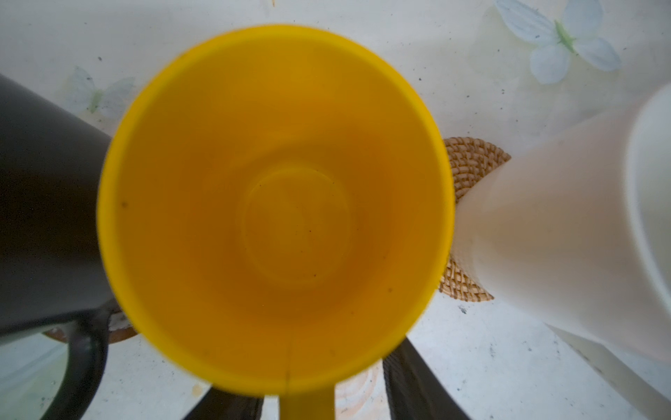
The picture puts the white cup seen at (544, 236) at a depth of 8.0 centimeters.
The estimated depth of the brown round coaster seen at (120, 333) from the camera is 13.0 centimeters.
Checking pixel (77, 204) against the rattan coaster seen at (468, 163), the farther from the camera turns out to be the rattan coaster seen at (468, 163).
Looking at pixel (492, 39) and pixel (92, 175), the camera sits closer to pixel (92, 175).
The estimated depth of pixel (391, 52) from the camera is 18.6 centimeters.
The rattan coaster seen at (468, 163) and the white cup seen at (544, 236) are 10.1 centimeters apart.
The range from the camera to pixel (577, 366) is 15.9 centimeters.
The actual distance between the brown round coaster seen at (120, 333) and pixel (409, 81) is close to 24.3 centimeters.
